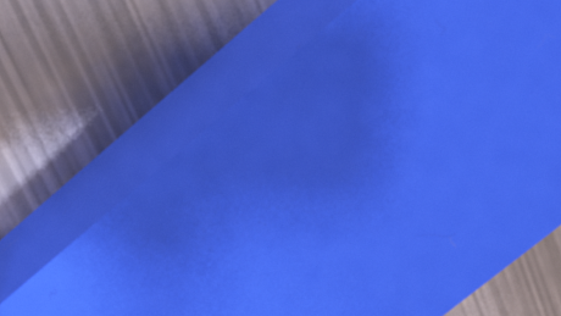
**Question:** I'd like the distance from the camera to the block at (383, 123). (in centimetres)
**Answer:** 13.3 centimeters

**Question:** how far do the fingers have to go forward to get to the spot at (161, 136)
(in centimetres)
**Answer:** 3.6 centimeters

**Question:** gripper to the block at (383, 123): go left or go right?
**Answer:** right

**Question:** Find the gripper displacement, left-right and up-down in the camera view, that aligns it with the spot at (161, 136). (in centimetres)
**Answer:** left: 2.0 centimeters, then up: 0.8 centimeters

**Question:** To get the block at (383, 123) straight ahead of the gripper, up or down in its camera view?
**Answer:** up

